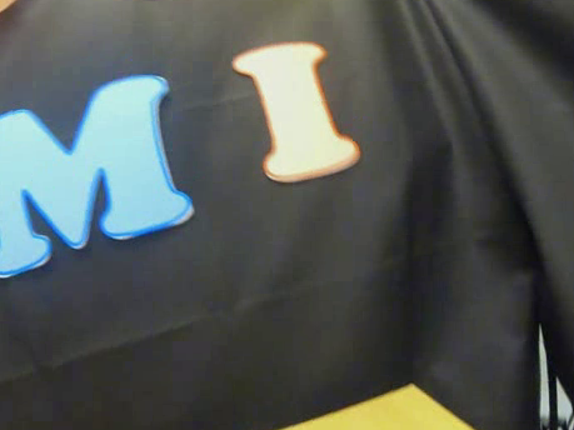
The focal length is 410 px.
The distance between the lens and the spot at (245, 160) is 63.4 cm.
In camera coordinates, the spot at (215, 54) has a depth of 66.0 cm.
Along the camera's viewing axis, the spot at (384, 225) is 64.4 cm out.
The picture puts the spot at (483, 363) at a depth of 58.7 cm.
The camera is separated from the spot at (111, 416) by 51.4 cm.
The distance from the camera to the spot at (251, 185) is 62.9 cm.
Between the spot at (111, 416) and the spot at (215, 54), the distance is 69.9 cm.
